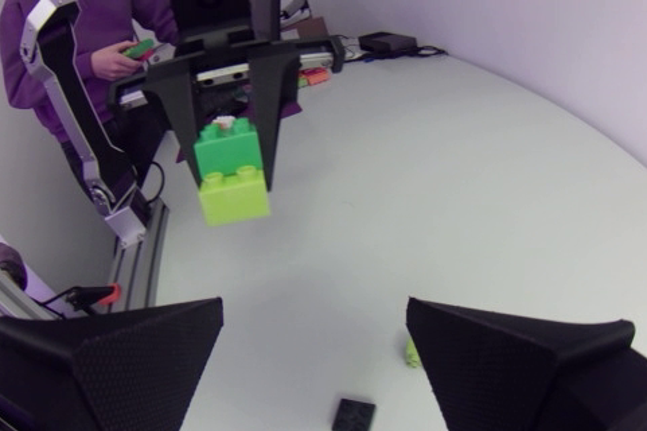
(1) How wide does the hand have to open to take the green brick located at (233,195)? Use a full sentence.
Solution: The green brick located at (233,195) is roughly 3cm across.
